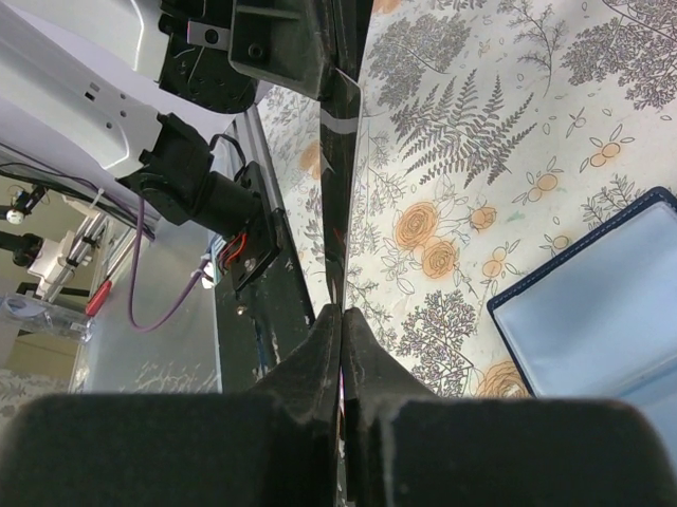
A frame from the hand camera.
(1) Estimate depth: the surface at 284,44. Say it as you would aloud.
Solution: seventeen centimetres
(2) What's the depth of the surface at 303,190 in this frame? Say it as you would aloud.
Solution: forty-nine centimetres
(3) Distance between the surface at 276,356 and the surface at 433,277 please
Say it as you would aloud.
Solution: seventeen centimetres
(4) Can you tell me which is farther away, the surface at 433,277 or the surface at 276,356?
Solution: the surface at 276,356
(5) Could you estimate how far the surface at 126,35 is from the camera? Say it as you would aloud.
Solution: thirty centimetres
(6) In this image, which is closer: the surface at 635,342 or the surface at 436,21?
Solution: the surface at 635,342
